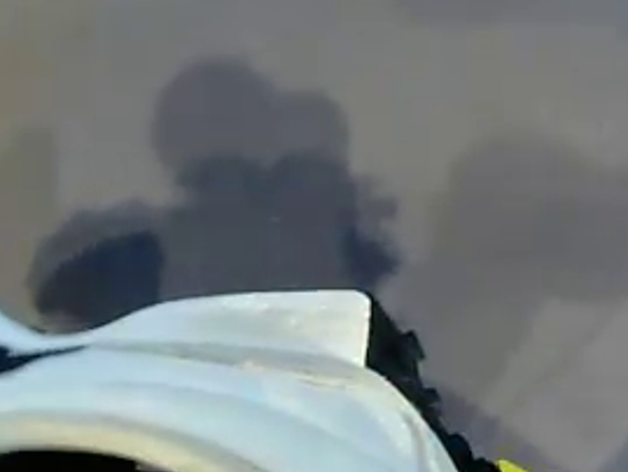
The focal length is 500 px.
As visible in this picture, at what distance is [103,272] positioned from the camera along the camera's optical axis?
1.321 ft

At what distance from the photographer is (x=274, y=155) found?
394 millimetres

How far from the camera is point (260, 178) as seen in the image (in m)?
0.395

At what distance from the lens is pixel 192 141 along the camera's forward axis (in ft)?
1.290

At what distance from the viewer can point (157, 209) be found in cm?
39.8

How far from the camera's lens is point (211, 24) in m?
0.385

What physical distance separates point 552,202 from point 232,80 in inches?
11.51

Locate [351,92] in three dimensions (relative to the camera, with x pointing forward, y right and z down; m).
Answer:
(0.389, 0.026, -0.116)

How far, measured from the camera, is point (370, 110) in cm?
39.0

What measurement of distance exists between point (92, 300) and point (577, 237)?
17.21 inches

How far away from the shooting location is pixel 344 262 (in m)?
0.400

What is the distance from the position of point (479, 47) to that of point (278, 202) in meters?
0.211

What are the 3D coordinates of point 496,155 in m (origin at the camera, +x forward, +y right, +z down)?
(0.392, 0.150, -0.070)

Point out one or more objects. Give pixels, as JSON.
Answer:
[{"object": "shoe", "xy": [257, 428]}]

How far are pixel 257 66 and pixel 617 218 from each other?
1.144 feet
